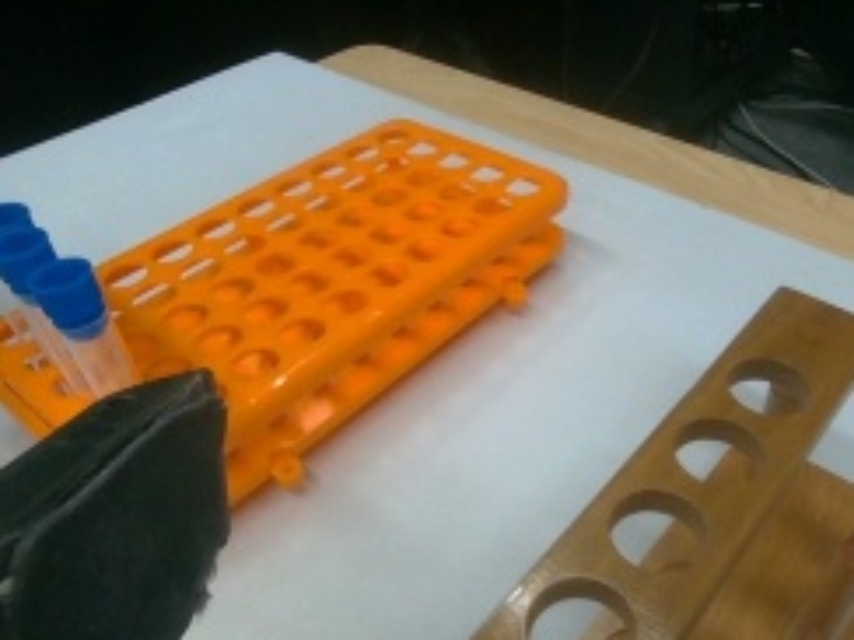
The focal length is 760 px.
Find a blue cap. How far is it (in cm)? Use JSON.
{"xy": [68, 288], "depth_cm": 20.2}
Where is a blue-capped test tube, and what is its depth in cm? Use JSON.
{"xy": [19, 250], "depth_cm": 21.8}
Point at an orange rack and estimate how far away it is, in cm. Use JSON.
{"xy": [302, 288], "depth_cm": 31.9}
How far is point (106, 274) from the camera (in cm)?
32.1
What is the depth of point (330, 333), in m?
0.288
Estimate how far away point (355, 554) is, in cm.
27.3
